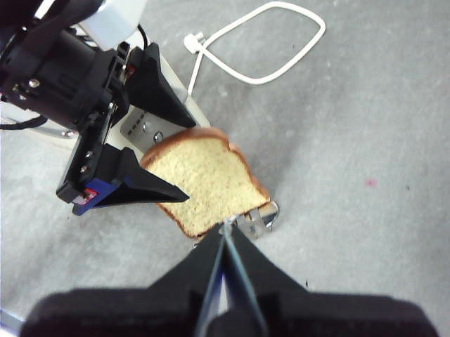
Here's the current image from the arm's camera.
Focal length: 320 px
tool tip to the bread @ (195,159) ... 18.2 centimetres
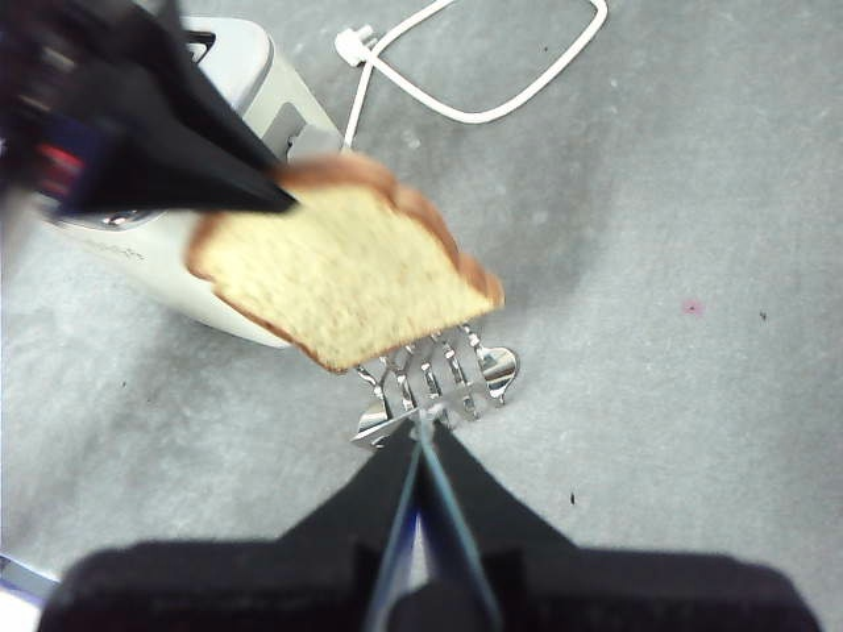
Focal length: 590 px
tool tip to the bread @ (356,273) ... 13.2 centimetres
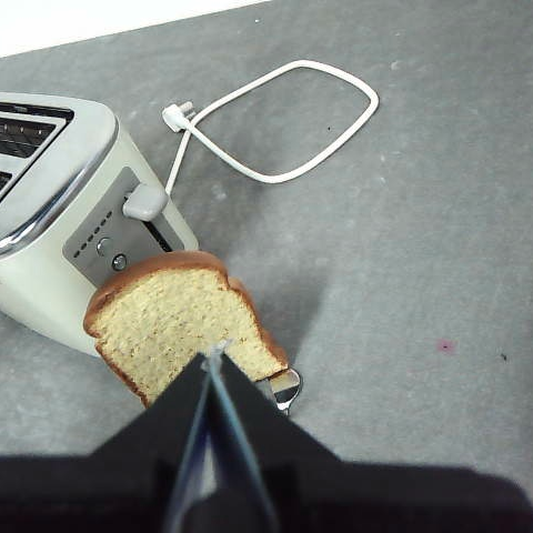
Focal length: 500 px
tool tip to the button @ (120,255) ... 26.2 centimetres
